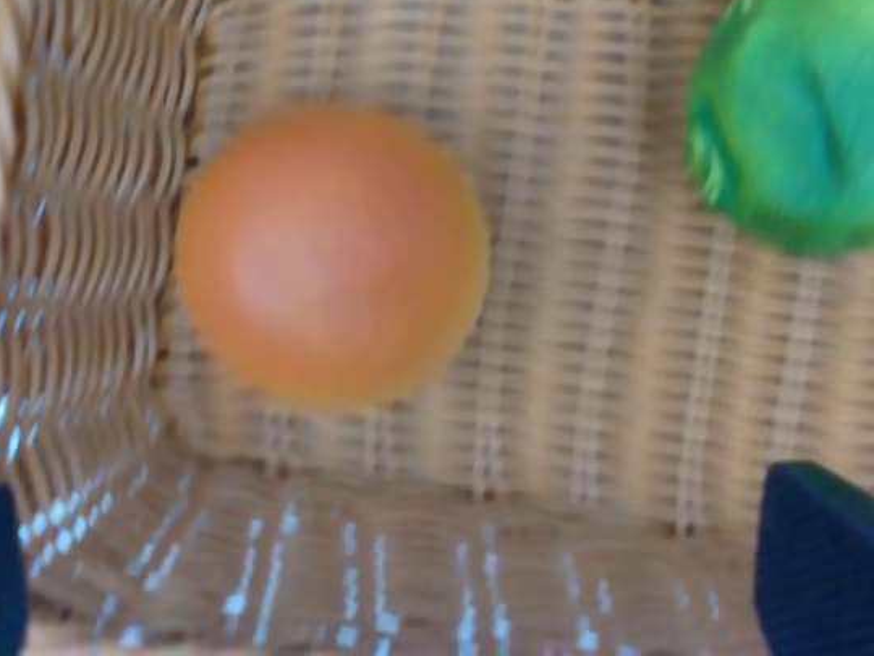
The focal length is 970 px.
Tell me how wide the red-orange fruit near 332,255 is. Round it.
6 cm

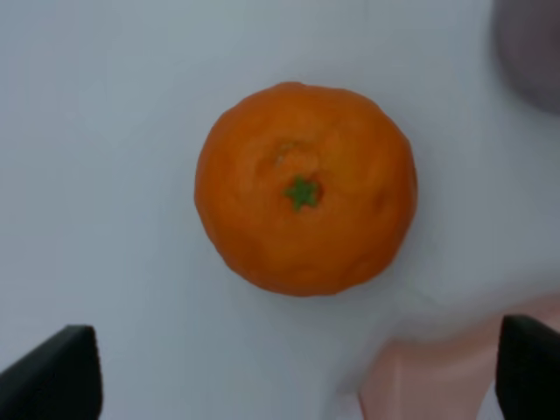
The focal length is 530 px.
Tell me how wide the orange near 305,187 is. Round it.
7 cm

